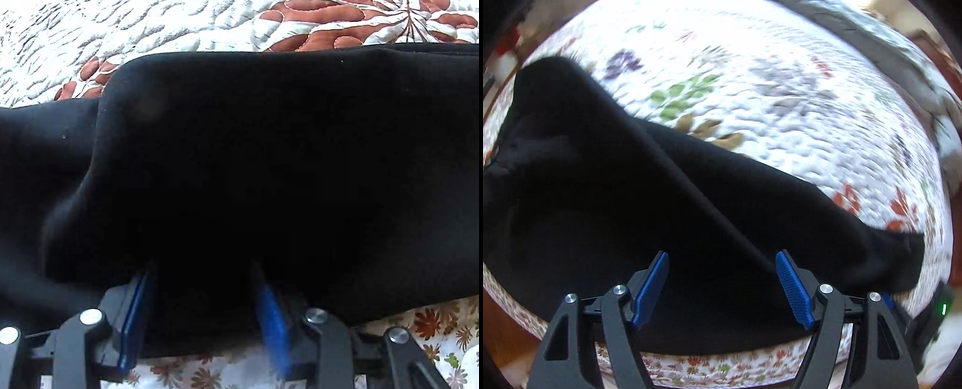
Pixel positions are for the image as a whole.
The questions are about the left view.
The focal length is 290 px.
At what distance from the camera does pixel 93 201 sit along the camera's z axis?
0.096 m

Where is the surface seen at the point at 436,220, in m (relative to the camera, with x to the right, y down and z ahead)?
(0.078, 0.010, 0.092)

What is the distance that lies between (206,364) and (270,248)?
2.16 inches

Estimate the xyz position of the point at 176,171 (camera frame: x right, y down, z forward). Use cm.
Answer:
(-2.1, -0.8, 9.5)

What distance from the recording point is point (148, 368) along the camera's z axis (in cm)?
10.3

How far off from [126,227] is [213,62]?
6.7 cm

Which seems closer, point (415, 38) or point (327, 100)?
point (327, 100)

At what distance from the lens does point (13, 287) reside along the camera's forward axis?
0.107 metres

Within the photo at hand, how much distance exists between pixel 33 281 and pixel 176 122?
106 mm

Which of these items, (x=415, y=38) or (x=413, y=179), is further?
(x=415, y=38)

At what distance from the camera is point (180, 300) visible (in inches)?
4.20

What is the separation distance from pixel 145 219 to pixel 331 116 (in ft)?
0.250

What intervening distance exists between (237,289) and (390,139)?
8.1 cm

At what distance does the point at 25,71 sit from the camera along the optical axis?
0.186 m

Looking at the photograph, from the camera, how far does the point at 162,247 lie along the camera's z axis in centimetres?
10.4

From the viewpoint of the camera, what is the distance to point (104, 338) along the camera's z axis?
65 millimetres

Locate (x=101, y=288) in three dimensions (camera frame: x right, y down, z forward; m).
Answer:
(-0.060, 0.042, 0.110)

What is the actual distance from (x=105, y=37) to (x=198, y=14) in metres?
0.074

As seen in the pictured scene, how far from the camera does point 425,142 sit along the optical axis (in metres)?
0.093

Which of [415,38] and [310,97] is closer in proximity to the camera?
[310,97]

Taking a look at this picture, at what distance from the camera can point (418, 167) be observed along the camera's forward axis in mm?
94
